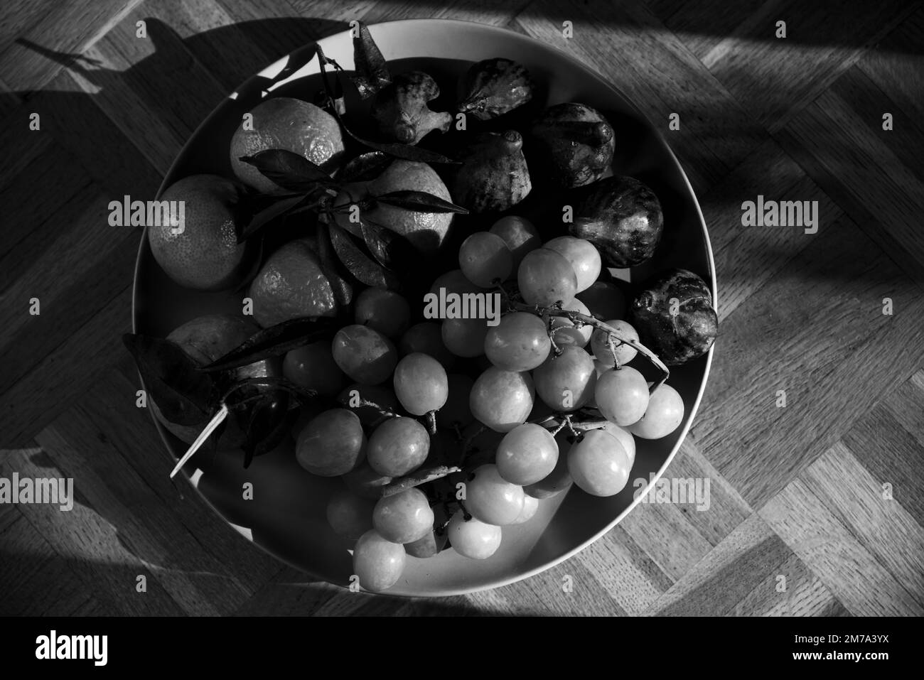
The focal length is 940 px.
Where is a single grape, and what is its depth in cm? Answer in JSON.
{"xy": [332, 443], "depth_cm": 44.3}
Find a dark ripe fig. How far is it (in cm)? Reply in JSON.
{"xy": [675, 317], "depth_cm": 46.3}
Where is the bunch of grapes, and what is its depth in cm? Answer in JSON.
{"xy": [510, 400], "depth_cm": 44.5}
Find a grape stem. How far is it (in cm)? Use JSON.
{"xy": [600, 326], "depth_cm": 42.3}
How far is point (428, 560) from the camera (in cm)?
49.1
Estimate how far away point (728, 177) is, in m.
0.53
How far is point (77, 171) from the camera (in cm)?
54.1
